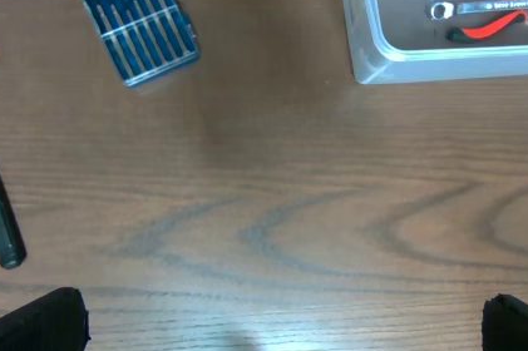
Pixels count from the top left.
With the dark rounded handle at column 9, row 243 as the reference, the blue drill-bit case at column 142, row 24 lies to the right in the picture.
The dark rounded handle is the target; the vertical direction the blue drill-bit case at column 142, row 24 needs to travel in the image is down.
